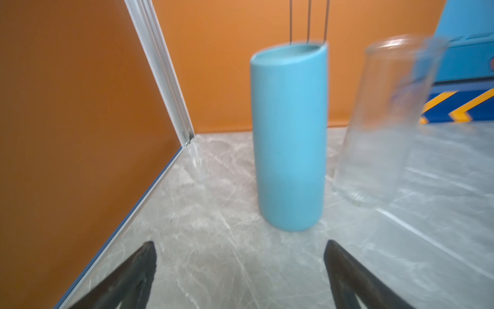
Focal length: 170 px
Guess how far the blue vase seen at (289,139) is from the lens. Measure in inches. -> 6.8 in
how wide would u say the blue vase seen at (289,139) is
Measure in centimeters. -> 7.8 cm
